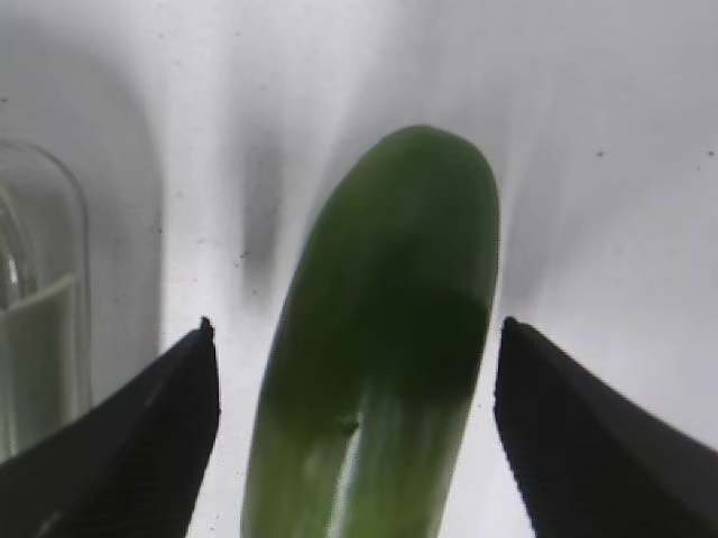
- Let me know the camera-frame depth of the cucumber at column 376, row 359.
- about 115 millimeters
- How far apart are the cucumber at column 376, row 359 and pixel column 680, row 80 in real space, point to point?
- about 91 millimeters
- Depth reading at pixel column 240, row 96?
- about 138 millimeters
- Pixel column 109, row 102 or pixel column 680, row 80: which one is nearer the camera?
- pixel column 680, row 80
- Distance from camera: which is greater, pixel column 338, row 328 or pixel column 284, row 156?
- pixel column 284, row 156
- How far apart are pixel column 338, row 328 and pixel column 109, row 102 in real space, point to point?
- about 86 millimeters
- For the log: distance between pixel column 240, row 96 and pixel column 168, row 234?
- about 43 millimeters
